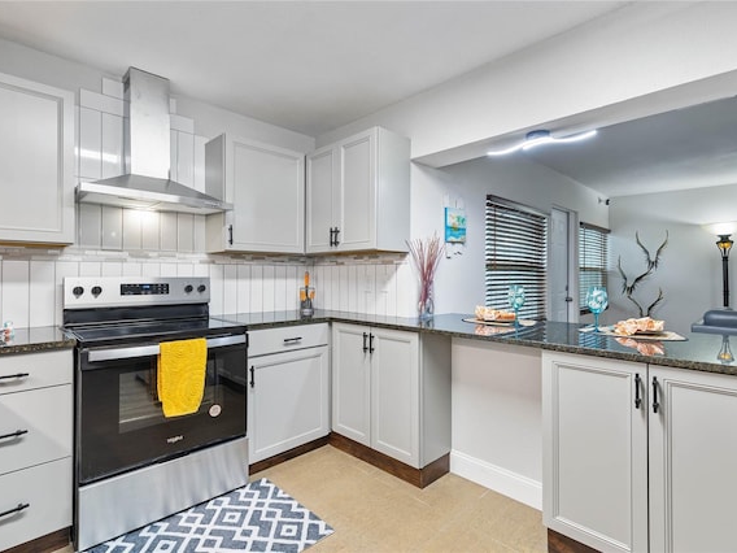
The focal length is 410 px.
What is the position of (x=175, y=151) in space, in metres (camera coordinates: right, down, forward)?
(-1.31, -0.85, 2.82)

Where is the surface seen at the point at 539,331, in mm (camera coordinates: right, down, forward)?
(875, 282, 2076)

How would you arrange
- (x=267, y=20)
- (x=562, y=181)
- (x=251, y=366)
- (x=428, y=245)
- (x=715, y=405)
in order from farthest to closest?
(x=562, y=181)
(x=428, y=245)
(x=251, y=366)
(x=267, y=20)
(x=715, y=405)

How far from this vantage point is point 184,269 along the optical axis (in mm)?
2884

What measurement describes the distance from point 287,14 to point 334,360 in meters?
2.09

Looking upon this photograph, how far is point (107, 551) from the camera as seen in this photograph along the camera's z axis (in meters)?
1.85

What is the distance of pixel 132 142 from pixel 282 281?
144 cm

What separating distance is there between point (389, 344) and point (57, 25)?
7.93 ft

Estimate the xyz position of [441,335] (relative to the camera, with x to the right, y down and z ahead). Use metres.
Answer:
(0.41, 0.33, 2.25)

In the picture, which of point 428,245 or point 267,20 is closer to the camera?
point 267,20

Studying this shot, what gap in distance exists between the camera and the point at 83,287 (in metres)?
2.32

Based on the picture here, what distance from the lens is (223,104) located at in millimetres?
2990

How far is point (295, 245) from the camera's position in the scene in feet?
10.4

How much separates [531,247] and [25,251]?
4144mm

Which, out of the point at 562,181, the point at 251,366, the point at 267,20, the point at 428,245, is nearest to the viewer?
the point at 267,20

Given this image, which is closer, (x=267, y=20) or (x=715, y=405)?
(x=715, y=405)

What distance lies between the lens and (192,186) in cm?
292

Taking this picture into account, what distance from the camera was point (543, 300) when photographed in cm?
448

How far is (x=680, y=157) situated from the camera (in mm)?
4288

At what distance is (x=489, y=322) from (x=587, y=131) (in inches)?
47.0

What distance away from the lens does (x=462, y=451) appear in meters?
2.57

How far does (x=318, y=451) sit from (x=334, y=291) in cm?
124

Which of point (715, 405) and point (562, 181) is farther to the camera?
point (562, 181)
